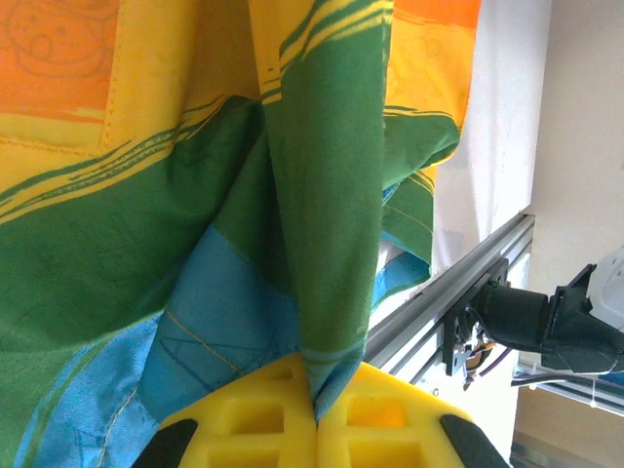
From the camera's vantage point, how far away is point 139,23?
0.328ft

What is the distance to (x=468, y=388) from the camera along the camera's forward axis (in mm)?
456

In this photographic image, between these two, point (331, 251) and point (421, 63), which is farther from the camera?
point (421, 63)

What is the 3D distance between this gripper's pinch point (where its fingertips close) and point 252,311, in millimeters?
25

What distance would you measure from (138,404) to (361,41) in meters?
0.120

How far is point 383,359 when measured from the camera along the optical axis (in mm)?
266

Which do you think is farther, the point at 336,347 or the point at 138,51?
the point at 138,51

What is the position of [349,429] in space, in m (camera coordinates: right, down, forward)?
(0.006, 0.031, 0.061)

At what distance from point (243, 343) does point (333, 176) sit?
0.194 ft

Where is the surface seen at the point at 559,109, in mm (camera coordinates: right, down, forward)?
(388, -194, 596)

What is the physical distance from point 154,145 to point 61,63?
2.8cm

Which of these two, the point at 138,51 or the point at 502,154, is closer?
the point at 138,51

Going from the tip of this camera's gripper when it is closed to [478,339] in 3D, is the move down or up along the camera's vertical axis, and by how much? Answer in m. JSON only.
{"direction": "down", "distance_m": 0.080}

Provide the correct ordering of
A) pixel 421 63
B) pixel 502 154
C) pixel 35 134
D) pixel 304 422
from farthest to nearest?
pixel 502 154
pixel 421 63
pixel 35 134
pixel 304 422

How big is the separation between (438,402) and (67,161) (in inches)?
3.97

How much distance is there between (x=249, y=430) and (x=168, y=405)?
50mm

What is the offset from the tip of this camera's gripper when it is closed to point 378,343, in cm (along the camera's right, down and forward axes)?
(4.4, 4.1, 17.0)

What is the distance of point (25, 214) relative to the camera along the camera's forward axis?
9.1 centimetres

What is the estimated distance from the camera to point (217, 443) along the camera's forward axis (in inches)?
2.31

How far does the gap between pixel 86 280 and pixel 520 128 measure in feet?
1.723

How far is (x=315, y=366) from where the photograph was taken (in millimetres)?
69

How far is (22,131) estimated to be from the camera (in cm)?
8.8

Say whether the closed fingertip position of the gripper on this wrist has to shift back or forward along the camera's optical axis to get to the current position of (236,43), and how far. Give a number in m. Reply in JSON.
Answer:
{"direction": "forward", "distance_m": 0.024}

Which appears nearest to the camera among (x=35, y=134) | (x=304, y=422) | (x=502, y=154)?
(x=304, y=422)

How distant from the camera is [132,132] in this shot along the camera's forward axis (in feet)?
0.339

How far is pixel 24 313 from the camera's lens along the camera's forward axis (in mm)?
92

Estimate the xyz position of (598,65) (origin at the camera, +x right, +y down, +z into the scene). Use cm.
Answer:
(41.9, -24.6, 55.7)
